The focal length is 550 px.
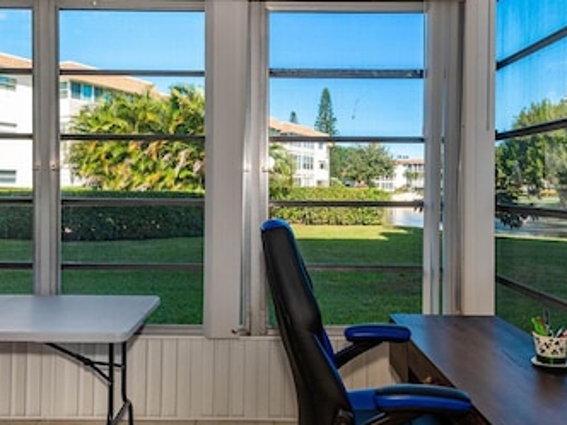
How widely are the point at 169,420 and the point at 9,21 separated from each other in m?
2.74

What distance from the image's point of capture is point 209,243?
344 centimetres

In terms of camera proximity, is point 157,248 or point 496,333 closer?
point 496,333

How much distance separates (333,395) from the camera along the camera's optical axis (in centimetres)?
171

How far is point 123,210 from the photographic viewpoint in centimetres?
357

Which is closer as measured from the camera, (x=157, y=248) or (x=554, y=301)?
(x=554, y=301)

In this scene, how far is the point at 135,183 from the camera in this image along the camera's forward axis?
11.7 ft

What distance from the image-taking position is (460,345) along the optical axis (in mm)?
2448

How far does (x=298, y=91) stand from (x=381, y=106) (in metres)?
0.56

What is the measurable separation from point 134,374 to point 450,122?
8.28 feet

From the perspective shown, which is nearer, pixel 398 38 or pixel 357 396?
pixel 357 396

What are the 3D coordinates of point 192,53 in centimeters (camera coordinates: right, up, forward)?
(-59, 103, 348)

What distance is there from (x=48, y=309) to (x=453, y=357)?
2.12m

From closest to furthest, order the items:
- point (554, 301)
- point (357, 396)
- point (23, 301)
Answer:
1. point (357, 396)
2. point (554, 301)
3. point (23, 301)

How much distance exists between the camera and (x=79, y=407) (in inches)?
136

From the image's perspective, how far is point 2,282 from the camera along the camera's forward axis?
3.57 meters

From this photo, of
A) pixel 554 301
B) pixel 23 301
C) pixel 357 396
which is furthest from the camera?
pixel 23 301

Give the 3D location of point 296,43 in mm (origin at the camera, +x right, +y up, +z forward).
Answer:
(82, 1100, 3493)

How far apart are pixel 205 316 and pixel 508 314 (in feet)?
5.93

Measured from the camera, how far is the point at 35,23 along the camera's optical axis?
340 cm

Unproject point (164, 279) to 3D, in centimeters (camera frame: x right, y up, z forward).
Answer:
(-78, -43, 358)

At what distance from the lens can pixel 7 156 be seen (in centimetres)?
352

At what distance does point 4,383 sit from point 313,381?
2.57 meters
